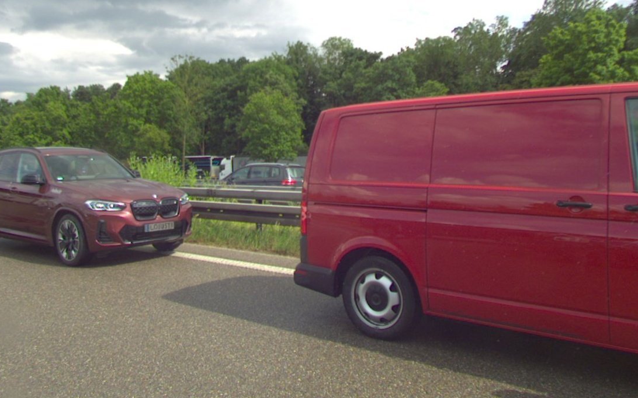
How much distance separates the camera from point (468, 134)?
434cm

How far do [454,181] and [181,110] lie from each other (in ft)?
181

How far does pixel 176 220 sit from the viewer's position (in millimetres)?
8162

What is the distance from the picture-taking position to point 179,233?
8144 millimetres

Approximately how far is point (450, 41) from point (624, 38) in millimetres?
44001

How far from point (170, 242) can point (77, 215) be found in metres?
1.37

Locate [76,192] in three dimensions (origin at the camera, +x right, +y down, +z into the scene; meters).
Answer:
(-3.37, -0.08, 7.79)

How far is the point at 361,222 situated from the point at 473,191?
93 cm

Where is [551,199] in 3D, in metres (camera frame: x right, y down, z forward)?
(1.49, -0.01, 3.96)

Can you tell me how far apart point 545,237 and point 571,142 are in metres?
0.62

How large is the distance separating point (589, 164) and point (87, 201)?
237 inches

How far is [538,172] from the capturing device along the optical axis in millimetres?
4018

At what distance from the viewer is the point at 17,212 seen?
8.52m

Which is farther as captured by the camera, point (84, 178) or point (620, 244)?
point (84, 178)

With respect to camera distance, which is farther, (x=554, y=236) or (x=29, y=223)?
(x=29, y=223)

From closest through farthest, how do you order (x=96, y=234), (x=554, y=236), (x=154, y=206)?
1. (x=554, y=236)
2. (x=96, y=234)
3. (x=154, y=206)

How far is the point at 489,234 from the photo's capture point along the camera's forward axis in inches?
163

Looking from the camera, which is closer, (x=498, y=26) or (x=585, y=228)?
(x=585, y=228)

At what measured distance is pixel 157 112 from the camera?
58.1 metres

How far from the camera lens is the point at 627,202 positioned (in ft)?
12.1

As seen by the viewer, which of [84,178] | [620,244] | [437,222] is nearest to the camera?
[620,244]

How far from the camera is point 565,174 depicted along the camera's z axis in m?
3.91

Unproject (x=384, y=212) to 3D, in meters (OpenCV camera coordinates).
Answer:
(0.50, 0.10, 4.67)
